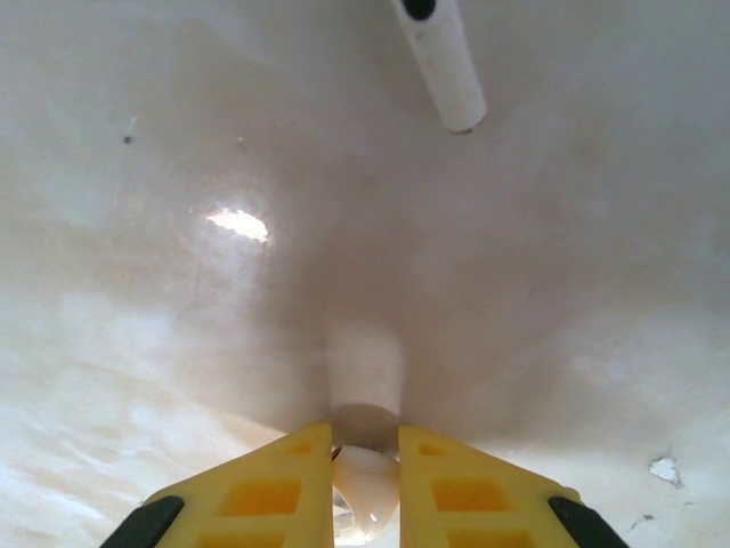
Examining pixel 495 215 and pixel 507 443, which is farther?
pixel 507 443

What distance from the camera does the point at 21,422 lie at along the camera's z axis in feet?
0.333

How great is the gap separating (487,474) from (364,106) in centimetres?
5.9

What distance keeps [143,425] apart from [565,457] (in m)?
0.092

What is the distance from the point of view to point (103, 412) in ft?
0.320

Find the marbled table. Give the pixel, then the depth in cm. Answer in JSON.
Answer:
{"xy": [171, 228], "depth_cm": 7.3}

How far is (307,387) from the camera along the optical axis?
8.9 cm

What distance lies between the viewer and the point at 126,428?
0.100 m

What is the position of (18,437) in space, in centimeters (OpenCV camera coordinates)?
(-8.1, 3.7, 10.4)

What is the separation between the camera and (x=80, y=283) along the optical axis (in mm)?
80

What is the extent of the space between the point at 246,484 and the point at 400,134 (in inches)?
2.30

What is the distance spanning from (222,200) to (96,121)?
0.021 m

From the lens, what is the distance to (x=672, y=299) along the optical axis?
0.073m

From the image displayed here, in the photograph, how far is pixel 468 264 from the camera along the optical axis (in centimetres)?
7.2

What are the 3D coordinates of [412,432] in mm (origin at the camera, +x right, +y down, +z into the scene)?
(9, 29, 85)

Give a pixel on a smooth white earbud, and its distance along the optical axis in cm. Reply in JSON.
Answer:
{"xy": [365, 485], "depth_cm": 9.0}

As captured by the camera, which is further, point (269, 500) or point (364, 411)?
point (364, 411)

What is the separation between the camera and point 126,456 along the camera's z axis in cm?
10.5
